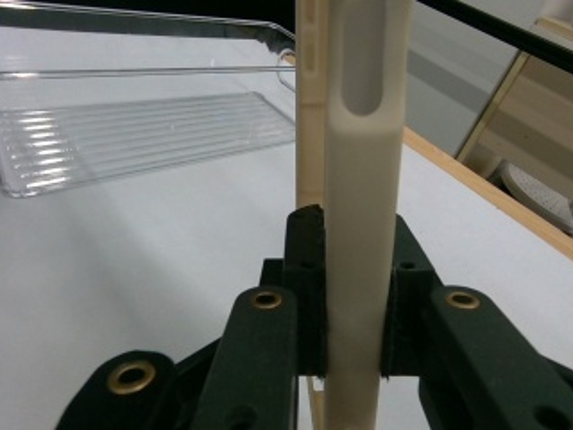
**Question:** What is the depth value of point (61, 240) in millimetres?
**Answer:** 215

**Question:** Along the viewing direction, how far away is point (228, 63) in millimetres?
**Answer:** 366

**Question:** What depth does the camera see the tray at pixel (126, 135) at in millimetres?
**Answer:** 298

**Question:** i need the depth for the case at pixel (360, 223)
In millimetres, please.
**Answer:** 58

**Question:** Measure how far the case at pixel (360, 223) and the tray at pixel (126, 135) are from each other. In millimetres, please.
**Answer:** 280

**Question:** What's the camera's distance to point (554, 158) in millimetres?
**Answer:** 1224

